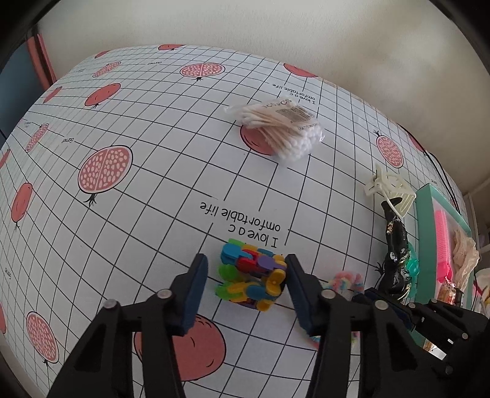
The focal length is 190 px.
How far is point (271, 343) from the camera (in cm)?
11.4
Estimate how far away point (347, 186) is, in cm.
17.5
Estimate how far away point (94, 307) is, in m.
0.11
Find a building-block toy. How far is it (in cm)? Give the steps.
Position in the image: (252, 272)
Edges: (219, 266), (284, 286)
Size in the image = √((284 - 219)² + (286 - 266)²) = 68 px
Actual size ≈ 4.1 cm
Depth = focal length × actual size / size in the image = 190 × 4.1 / 68 = 11.5 cm
